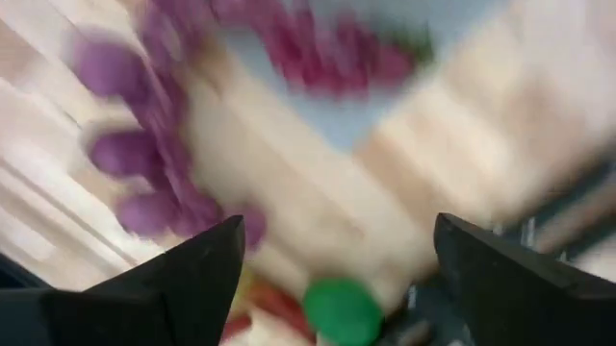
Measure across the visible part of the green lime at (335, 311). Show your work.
Real span ~ 8.0 cm
Endpoints: (304, 311), (381, 311)
Span in the image = 381 - 304 = 77 px
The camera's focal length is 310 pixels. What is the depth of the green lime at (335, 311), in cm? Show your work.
Depth = focal length * real span / span in the image = 310 * 8.0 / 77 = 32.2 cm
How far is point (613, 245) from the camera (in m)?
0.286
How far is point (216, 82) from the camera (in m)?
0.295
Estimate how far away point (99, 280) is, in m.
0.374
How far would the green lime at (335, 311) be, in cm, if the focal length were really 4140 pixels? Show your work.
Depth = focal length * real span / span in the image = 4140 * 8.0 / 77 = 430.1 cm
